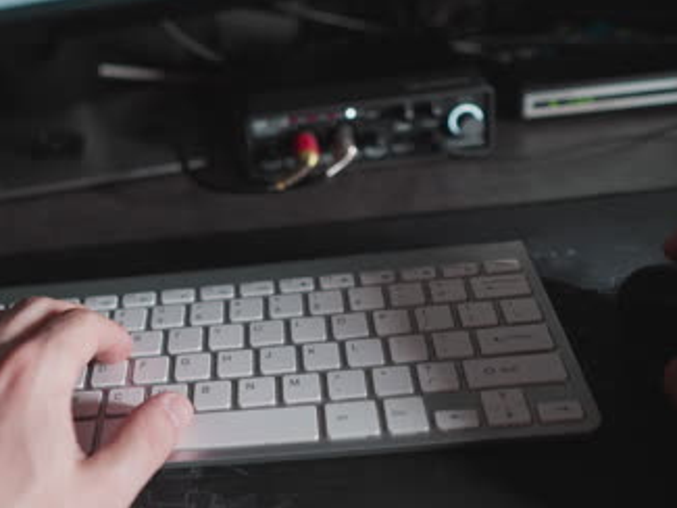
How far is the black audio interface at (371, 121) away from the monitor stand at (42, 140)?
My estimate is 227 millimetres.
Which is farther away in this picture, the space bar key at (251, 429) or the spot at pixel (313, 155)?
Farther: the spot at pixel (313, 155)
Is the distance from the camera to the silver wireless keyboard smaller than the distance from the camera to the black audio interface?
yes
i need the depth for the monitor stand
Its depth is about 793 millimetres.
Taking 500 millimetres as the threshold, is the red rca connector beyond it from the camera?
yes
please estimate depth for the spot at pixel (288, 215)
Approximately 696 millimetres.
